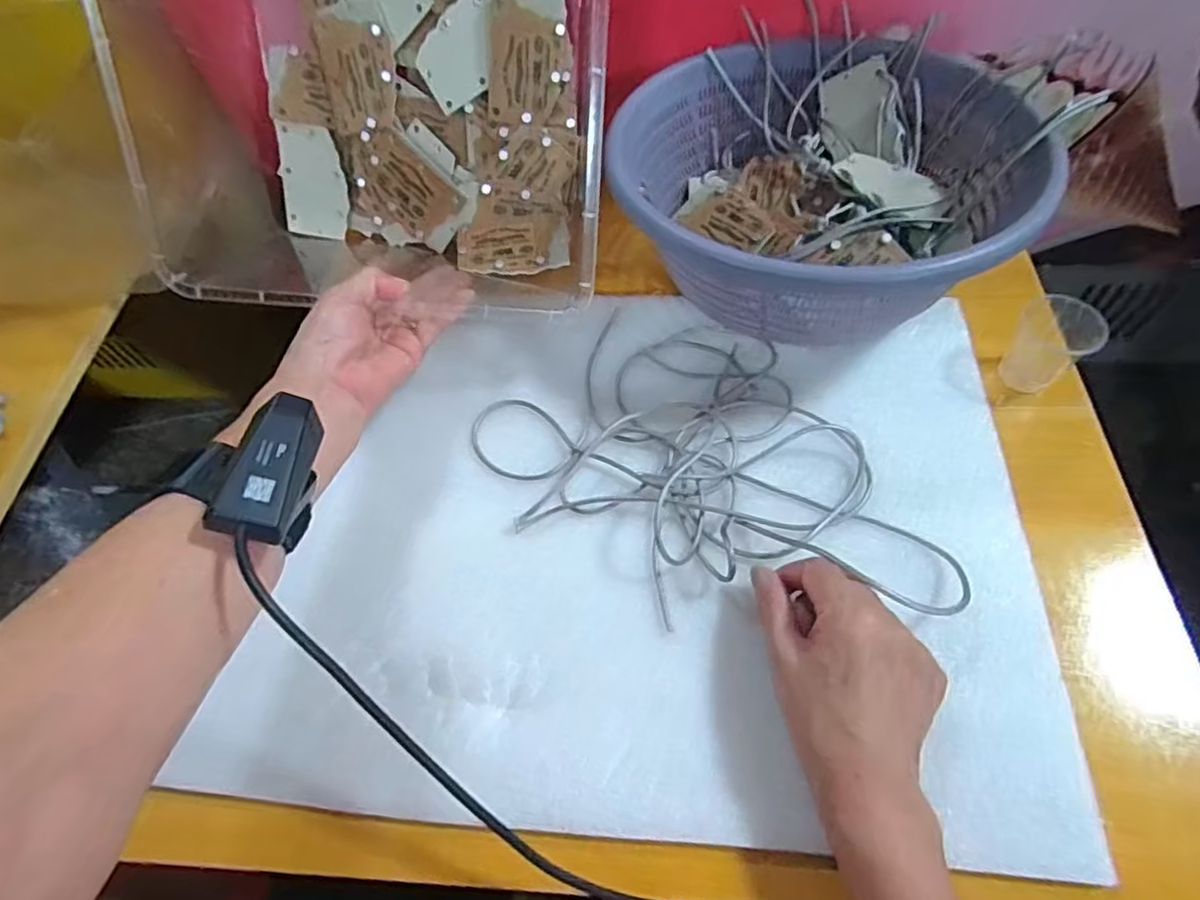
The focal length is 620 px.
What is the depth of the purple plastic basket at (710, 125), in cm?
49.3
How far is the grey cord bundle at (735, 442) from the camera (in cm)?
42.4
